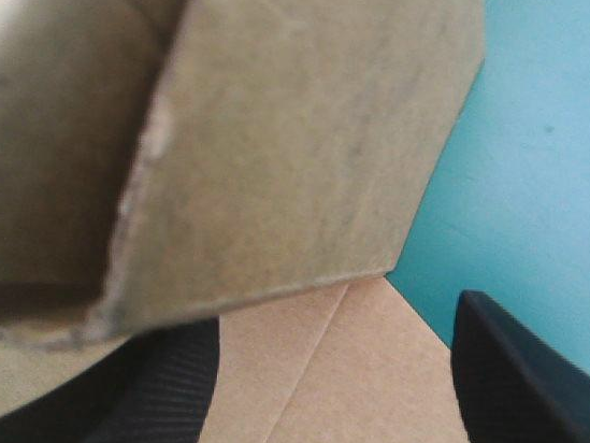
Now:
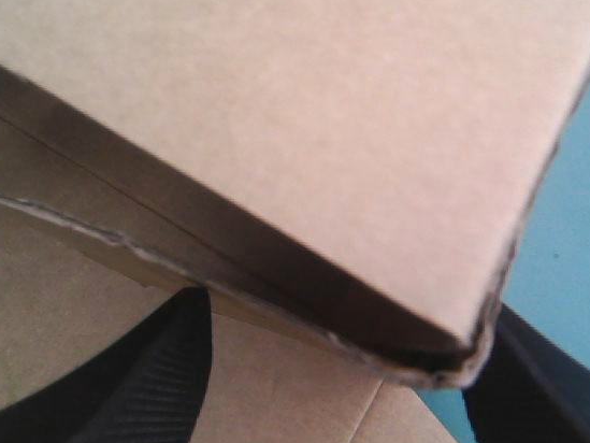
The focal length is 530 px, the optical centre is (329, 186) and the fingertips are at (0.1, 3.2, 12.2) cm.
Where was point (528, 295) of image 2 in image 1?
[517, 180]
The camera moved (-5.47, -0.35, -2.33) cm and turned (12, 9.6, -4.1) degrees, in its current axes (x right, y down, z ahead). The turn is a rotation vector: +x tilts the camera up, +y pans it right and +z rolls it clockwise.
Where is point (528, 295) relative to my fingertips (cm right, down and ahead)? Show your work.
Same point in image 1: (517, 180)
Lens distortion: small
Corrected for the turn = (517, 180) rotated by (-12, -9.6, 4.1) degrees = (421, 301)
Disparity in x = 421 - 528 = -107 px
Pixels from centre = 421 - 329 = 92 px
Depth = (focal length · move right - pixels from centre · move ahead) / disparity = (530 · (-5.47) - 92 · (-2.33)) / (-107) = (-2899.1 - (-214.36)) / (-107) = -2684.74 / (-107) = 25.1 cm
Right of the camera = (x - centre x) · depth / focal length = (528 - 329) · 25.1 / 530 = 9.4 cm
Down from the camera = (y - centre y) · depth / focal length = (295 - 186) · 25.1 / 530 = 5.2 cm
Offset = (right, down, depth) - fingertips = (9.4, 5.2, 25.1) - (0.1, 3.2, 12.2) = (9.3, 2.0, 12.9) cm
Would the fingertips close on that exact spot? no
